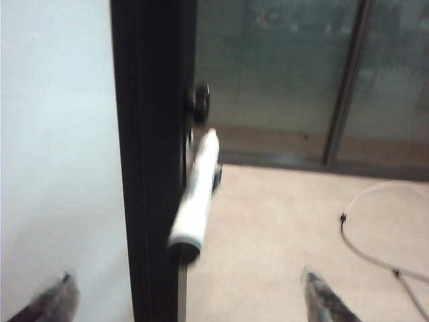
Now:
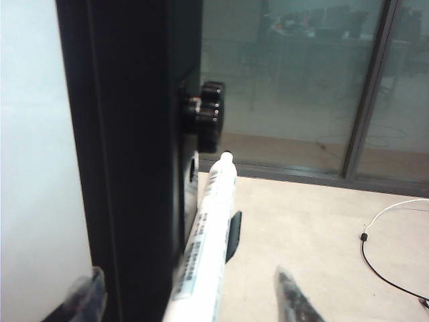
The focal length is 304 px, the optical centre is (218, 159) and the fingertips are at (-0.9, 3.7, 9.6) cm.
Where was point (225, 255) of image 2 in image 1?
[211, 192]
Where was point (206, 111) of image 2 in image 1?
[199, 103]
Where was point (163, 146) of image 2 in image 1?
[175, 122]
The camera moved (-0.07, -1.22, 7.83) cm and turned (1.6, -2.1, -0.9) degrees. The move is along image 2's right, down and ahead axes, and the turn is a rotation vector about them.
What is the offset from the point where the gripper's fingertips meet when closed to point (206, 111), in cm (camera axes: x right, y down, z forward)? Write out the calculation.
Same point in image 1: (199, 103)
Lens distortion: small
Corrected for the turn = (199, 103) rotated by (-1.6, 2.1, 0.9) degrees = (211, 112)
Shift in x = 211 − 206 = 5 px, too small to triangulate
Depth by eye ≈ 8.4 cm
Right of the camera = (x − centre x) × depth / focal length = (206 − 218) × 8.4 / 304 = -0.3 cm
Down from the camera = (y − centre y) × depth / focal length = (111 − 159) × 8.4 / 304 = -1.3 cm
Offset = (right, down, depth) − fingertips = (-0.3, -1.3, 8.4) − (-0.9, 3.7, 9.6) = (0.6, -5.0, -1.2) cm
Between the fingers? no
